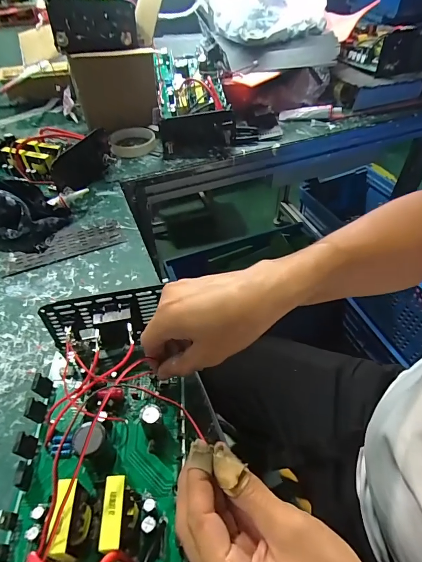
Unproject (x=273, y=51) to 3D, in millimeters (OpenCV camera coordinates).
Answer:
(128, -471, 699)

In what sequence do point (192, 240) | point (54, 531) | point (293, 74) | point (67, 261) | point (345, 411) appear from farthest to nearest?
point (192, 240) → point (293, 74) → point (345, 411) → point (67, 261) → point (54, 531)

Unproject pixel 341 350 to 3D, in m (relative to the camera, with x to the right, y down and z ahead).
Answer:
(0.363, 0.194, 0.952)

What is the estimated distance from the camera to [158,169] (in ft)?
1.896

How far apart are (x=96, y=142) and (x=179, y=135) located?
0.152 meters

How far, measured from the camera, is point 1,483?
26.5 cm

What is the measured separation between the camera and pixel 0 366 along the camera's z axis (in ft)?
1.095

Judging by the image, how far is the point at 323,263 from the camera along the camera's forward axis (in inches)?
10.87

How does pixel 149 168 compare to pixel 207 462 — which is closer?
pixel 207 462

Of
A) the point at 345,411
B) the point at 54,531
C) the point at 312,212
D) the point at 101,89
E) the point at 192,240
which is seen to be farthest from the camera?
the point at 192,240

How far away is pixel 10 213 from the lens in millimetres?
449

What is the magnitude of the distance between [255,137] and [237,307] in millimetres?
489

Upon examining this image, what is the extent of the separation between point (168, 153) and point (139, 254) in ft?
0.834

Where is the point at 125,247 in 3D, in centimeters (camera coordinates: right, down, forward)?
(-11.3, -4.4, 45.3)

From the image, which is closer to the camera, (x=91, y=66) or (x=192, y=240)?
(x=91, y=66)

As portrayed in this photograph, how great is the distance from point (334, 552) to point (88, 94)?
674 millimetres

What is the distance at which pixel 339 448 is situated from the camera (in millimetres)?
418

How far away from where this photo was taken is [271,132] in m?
0.648

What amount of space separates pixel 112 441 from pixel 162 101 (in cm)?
60.5

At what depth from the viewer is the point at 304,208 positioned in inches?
54.45

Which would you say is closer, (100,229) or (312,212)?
(100,229)

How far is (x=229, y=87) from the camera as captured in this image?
67.7 cm

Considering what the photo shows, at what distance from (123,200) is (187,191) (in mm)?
148
